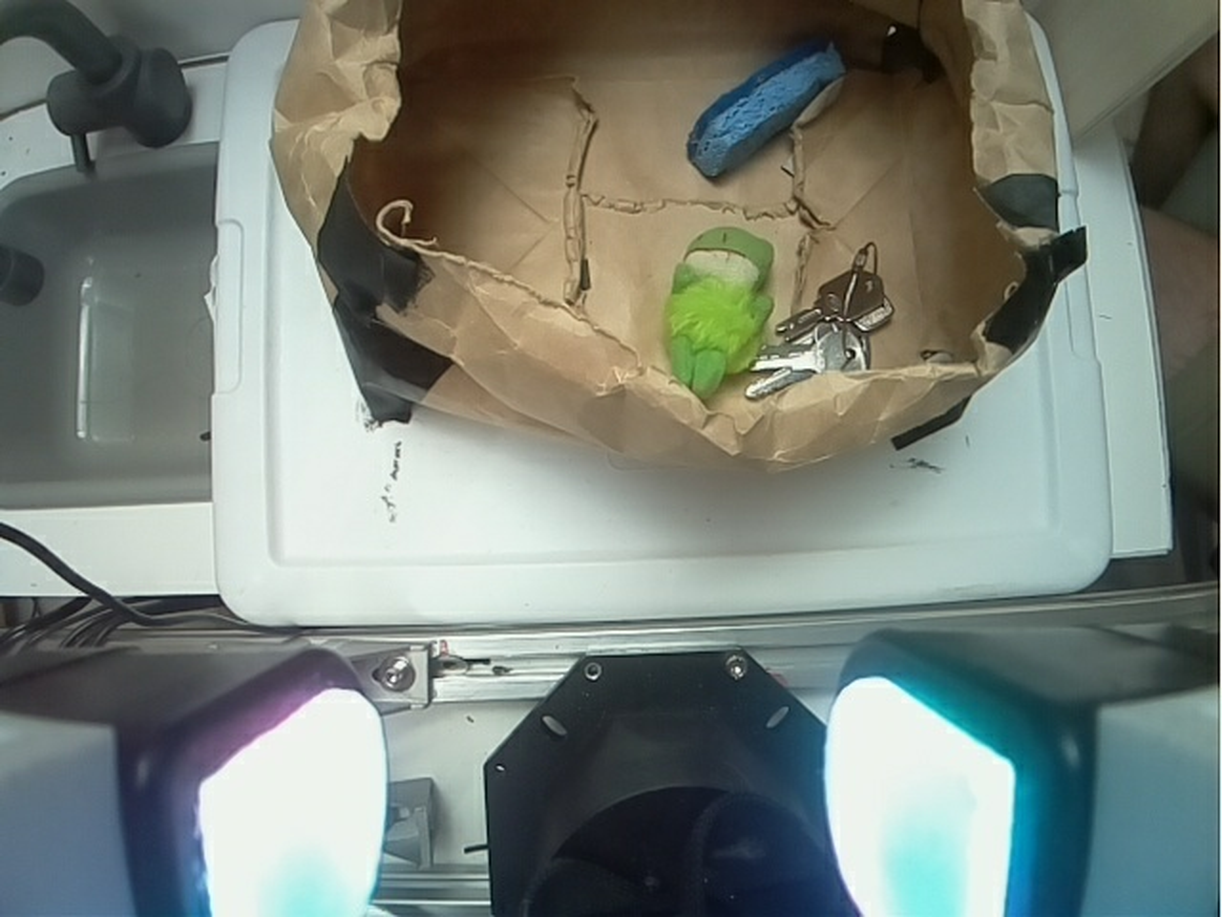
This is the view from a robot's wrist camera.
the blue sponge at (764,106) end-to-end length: 78 mm
